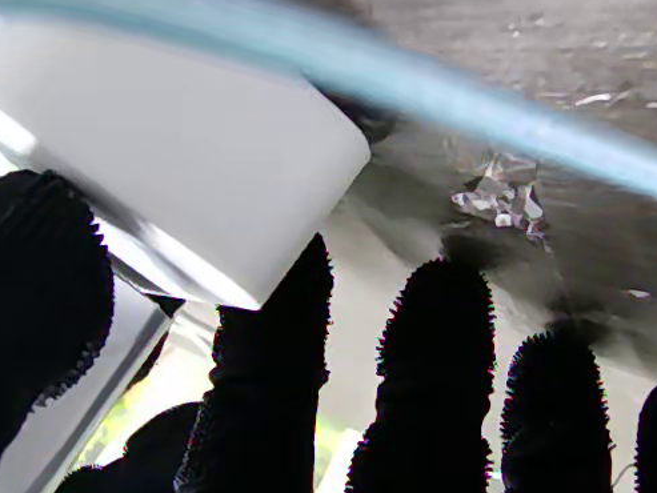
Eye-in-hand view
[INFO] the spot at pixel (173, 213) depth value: 0.091 metres
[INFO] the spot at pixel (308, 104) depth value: 0.095 metres
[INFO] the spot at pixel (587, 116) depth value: 0.077 metres
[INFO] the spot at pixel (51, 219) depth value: 0.086 metres
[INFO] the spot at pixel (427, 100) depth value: 0.092 metres
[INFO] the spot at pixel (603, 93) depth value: 0.073 metres
